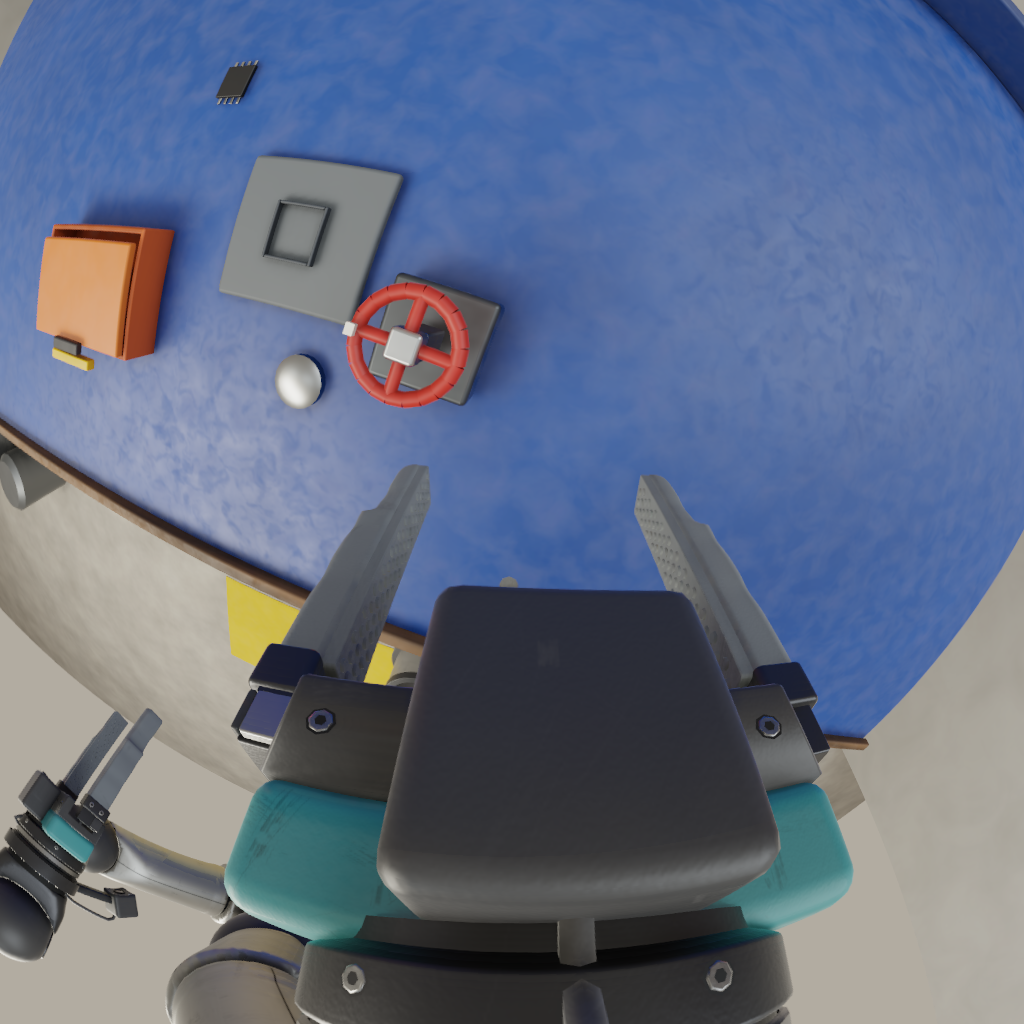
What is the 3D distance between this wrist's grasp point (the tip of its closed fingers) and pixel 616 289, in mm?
342

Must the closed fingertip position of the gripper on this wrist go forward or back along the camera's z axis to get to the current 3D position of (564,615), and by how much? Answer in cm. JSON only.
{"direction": "back", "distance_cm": 12.2}

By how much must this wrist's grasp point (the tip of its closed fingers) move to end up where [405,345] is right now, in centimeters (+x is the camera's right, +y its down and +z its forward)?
(-9.1, -11.9, 14.6)

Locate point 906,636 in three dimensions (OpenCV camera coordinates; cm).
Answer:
(77.3, 24.4, 58.9)

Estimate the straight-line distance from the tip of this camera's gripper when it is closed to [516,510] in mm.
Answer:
358

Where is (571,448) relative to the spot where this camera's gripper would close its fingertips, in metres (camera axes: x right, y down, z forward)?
(0.058, -0.063, 0.320)

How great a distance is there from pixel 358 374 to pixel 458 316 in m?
0.094

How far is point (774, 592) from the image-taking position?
556 mm

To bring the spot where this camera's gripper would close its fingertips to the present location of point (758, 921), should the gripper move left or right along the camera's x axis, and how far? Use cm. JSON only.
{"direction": "right", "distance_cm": 2.0}

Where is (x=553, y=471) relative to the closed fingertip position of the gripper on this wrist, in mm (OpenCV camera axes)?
(39, -38, 333)

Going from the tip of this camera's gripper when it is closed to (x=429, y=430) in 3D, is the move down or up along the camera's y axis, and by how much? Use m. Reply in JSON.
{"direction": "up", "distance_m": 0.084}

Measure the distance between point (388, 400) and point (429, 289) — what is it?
0.313ft

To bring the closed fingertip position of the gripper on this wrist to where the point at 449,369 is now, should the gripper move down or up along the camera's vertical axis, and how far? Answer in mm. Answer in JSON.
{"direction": "up", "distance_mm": 102}

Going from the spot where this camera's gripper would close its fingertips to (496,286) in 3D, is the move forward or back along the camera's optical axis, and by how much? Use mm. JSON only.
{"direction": "forward", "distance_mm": 247}

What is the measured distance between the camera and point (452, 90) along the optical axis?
0.313 meters

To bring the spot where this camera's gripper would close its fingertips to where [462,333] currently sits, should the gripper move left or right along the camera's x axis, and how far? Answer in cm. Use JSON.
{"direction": "left", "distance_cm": 4.6}

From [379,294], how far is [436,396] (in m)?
0.095

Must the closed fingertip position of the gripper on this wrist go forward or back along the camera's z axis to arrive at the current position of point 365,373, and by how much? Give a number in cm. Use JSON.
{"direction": "forward", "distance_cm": 16.3}

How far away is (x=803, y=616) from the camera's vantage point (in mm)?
574

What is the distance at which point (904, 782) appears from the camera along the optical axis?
1.391 meters
